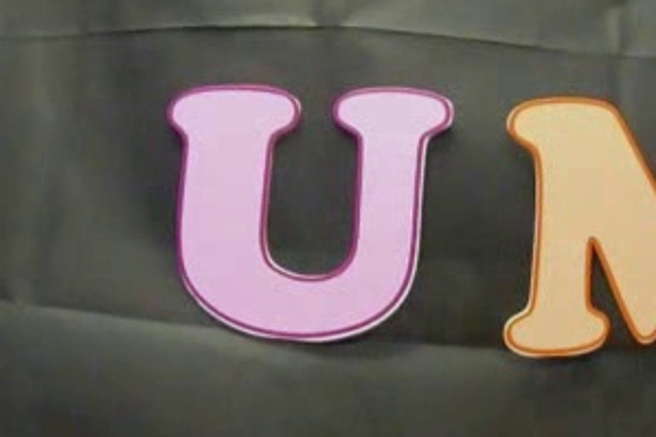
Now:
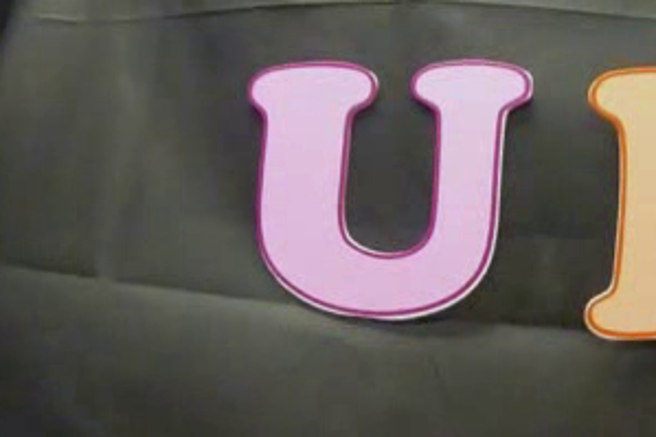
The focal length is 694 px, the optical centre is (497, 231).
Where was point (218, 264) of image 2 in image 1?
[139, 287]
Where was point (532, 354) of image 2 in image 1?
[451, 372]
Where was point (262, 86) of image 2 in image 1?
[183, 108]
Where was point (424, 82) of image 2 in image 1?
[346, 108]
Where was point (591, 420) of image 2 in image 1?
[508, 435]
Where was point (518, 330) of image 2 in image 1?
[438, 349]
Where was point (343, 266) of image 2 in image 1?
[265, 289]
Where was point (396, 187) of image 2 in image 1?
[318, 211]
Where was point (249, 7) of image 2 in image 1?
[171, 28]
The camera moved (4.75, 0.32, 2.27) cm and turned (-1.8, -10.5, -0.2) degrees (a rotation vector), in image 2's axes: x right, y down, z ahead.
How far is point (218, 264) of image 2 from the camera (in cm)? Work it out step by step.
Match in image 1: (139, 287)
Lens distortion: too large to triangulate
Depth by eye ≈ 70.2 cm
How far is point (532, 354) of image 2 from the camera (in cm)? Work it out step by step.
Match in image 1: (451, 372)
Lens distortion: too large to triangulate
Depth by eye ≈ 65.6 cm
